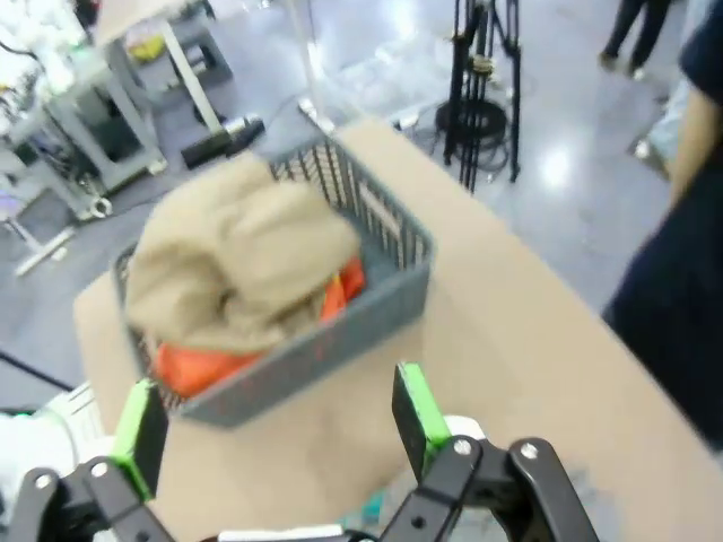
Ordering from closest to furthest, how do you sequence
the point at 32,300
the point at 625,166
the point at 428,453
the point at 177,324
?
the point at 428,453 < the point at 177,324 < the point at 625,166 < the point at 32,300

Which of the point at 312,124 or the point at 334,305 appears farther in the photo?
the point at 312,124

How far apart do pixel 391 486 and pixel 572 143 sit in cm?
184.8

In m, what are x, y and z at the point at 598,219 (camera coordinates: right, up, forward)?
(0.955, 0.244, 1.459)

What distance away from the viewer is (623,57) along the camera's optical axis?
2.024 m

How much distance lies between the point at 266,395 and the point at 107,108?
2.462 m

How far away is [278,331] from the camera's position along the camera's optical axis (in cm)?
34.3

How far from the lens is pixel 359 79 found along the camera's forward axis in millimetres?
1971

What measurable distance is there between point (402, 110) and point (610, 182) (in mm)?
1021

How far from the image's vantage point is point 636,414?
1.156 feet

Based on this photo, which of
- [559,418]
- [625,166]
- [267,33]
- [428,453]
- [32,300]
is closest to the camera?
[428,453]

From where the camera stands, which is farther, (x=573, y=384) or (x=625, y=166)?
(x=625, y=166)

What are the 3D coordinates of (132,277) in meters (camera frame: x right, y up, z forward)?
(-0.218, 0.003, 0.349)

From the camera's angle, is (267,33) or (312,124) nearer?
(312,124)

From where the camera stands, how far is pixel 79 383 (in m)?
1.431

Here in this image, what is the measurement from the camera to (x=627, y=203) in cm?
147.4

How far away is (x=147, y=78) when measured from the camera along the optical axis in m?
2.652

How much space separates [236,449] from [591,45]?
9.688 ft

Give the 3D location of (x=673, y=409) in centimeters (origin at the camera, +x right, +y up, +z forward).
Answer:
(34.5, -14.3, 34.4)

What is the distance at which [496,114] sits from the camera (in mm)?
1782

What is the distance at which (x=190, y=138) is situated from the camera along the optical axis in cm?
208.0

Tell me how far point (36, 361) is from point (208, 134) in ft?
4.941

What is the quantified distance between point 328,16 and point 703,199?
300.5 centimetres
